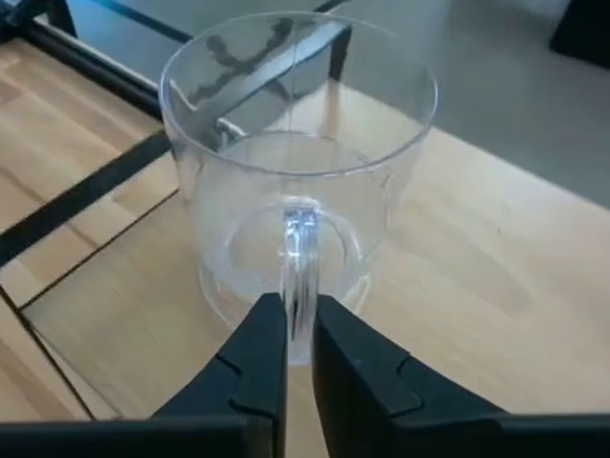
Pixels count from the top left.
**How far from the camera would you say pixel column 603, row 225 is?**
Approximately 0.220 m.

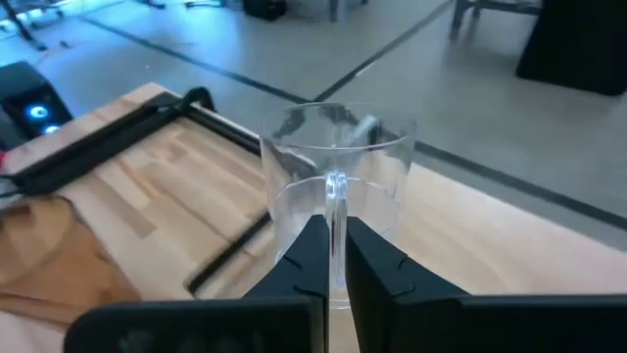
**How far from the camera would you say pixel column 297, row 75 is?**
Approximately 2.505 m.

